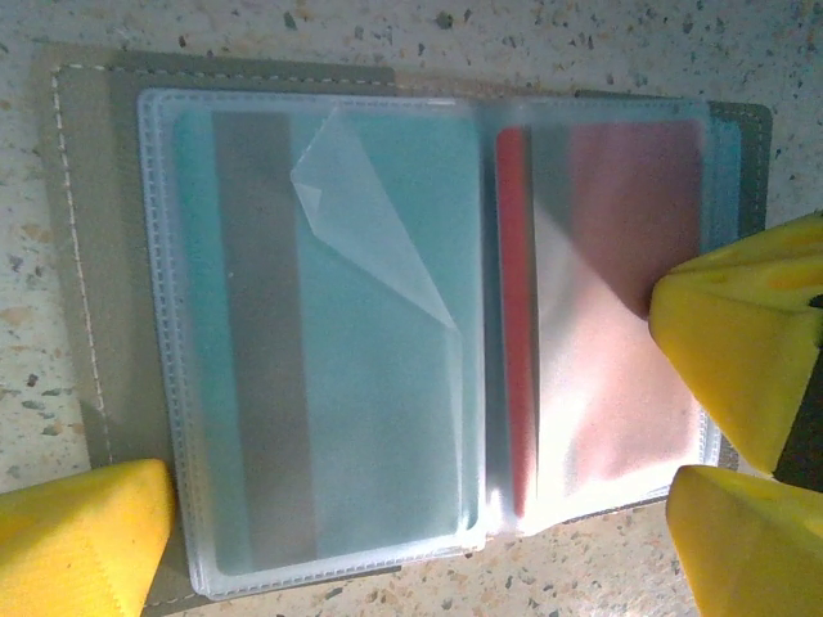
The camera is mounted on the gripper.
> If the gripper pushed the red card @ 617,244 sideways away from itself, which way would the red card @ 617,244 slide, right or left, from the camera's view?
right
> From the wrist camera's view, on which side of the gripper, right or left, could another object sit without sharing the red card @ 617,244's side?
left
> If a printer prints this photo starting from its bottom edge, which of the red card @ 617,244 or the credit cards @ 373,424 gets printed first?
the credit cards
